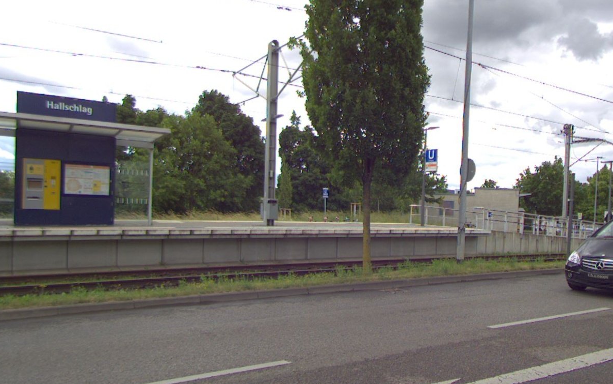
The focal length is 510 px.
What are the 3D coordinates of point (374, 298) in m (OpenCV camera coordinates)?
(1.16, 1.74, 8.45)

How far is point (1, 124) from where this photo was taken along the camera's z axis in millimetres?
14889

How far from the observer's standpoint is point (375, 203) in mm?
46143

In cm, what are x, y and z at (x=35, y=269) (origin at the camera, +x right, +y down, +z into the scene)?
(-655, 181, 1284)

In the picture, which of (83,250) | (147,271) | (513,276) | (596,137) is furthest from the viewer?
(596,137)

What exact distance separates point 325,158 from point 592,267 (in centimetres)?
631

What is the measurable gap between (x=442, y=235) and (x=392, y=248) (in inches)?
101

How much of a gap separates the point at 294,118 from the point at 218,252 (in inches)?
224

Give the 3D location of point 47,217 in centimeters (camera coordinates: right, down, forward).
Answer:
(-733, 71, 1503)

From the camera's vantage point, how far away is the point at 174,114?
3865 cm

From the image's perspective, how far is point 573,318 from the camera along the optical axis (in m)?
6.96

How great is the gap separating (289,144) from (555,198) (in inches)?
1025

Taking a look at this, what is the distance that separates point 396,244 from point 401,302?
37.1 feet

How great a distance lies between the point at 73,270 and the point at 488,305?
9.67m

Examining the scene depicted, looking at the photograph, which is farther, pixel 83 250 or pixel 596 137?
pixel 596 137

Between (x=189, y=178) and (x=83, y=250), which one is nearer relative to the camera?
(x=83, y=250)

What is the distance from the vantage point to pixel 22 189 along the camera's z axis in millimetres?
14770

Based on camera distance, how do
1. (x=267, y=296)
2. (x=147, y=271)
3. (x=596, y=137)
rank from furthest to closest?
1. (x=596, y=137)
2. (x=147, y=271)
3. (x=267, y=296)

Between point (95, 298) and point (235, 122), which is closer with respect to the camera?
point (95, 298)

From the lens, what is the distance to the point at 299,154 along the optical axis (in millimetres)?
50476

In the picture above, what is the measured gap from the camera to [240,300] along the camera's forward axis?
27.0ft

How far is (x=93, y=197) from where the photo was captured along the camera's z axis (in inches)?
615

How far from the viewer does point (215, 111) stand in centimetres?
4194
